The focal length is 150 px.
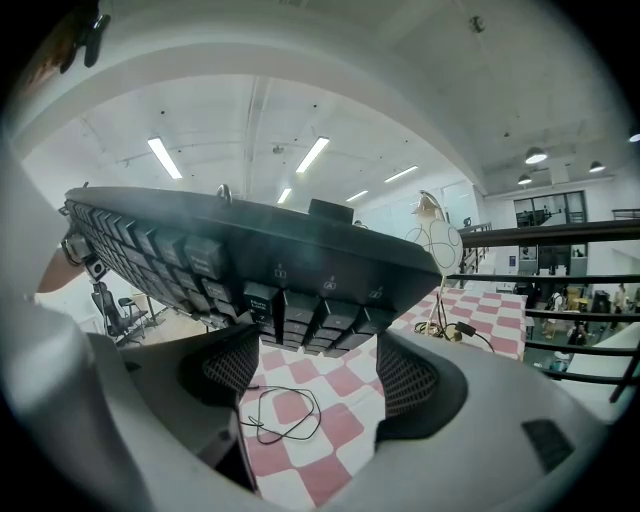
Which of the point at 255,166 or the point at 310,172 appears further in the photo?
the point at 310,172

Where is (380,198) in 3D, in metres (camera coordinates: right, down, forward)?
(2.739, -2.526, 6.257)

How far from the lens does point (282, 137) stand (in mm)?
2949

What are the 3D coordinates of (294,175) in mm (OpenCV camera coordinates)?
(-816, -2657, 4684)

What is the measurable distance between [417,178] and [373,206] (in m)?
2.382

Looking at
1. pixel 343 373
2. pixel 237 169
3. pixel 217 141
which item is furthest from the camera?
pixel 237 169

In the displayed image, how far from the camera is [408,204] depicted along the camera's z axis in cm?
511.4

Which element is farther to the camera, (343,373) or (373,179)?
(373,179)

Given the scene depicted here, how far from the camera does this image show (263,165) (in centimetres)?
385.2

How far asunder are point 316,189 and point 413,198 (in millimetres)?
3799

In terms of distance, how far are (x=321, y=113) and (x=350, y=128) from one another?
2.799ft

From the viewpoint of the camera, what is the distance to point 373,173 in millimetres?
4988

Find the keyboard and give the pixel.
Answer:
(251, 251)

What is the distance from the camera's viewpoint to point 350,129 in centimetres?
292.4

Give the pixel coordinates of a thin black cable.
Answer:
(285,415)

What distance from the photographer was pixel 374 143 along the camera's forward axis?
3.463m

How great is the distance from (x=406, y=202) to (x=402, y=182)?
2.873 ft

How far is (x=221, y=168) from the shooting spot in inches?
130.61

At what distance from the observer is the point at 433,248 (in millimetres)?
248
